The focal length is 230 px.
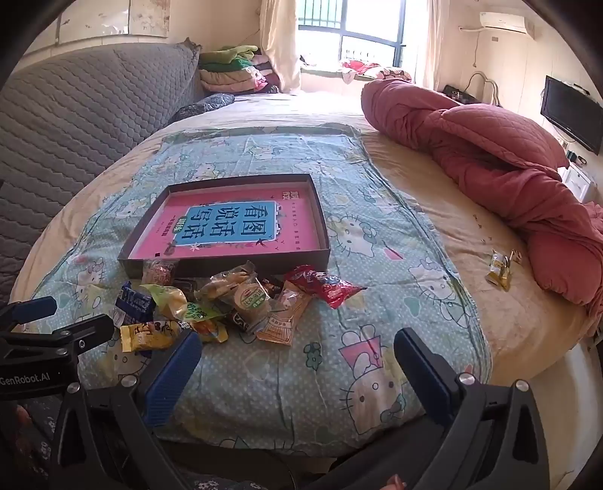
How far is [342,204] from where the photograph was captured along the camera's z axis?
42.0cm

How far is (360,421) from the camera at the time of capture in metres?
0.19

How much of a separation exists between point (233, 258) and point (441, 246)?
1.107ft

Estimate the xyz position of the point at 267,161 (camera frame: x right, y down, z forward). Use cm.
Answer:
(-7.9, -26.1, 54.5)

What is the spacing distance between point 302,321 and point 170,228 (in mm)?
279

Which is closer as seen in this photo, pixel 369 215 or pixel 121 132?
pixel 369 215

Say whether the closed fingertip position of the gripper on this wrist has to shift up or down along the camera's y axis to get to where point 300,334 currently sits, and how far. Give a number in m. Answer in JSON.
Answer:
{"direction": "down", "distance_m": 0.037}

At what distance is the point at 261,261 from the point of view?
0.28 metres

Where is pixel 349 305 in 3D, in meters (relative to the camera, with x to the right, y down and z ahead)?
(0.059, 0.048, 0.260)

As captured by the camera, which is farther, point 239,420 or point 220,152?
point 220,152

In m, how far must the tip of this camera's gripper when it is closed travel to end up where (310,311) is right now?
0.13

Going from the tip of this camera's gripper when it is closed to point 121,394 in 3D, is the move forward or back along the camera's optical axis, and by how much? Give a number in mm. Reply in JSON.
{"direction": "back", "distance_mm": 75}

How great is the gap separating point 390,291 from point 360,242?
0.10 metres

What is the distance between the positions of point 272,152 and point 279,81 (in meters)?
2.04

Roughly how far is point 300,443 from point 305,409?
0.04 meters

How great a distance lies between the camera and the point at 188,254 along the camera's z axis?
310mm

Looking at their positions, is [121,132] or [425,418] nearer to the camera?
[425,418]

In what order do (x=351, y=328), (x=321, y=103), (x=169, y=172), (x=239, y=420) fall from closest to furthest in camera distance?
(x=239, y=420) < (x=351, y=328) < (x=169, y=172) < (x=321, y=103)

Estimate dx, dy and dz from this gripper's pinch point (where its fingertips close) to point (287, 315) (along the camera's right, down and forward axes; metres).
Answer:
(-0.013, 0.017, 0.106)

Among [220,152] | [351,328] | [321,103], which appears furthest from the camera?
[321,103]

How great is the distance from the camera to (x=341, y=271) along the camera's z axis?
300mm

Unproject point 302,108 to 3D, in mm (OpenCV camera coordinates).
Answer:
(19, -824, 1027)

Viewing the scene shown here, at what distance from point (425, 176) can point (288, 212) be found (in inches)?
17.51

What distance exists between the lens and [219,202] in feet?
1.34

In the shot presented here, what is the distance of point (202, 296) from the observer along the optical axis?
0.23 meters

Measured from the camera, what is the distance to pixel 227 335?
0.23 meters

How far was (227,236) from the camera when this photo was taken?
34.0cm
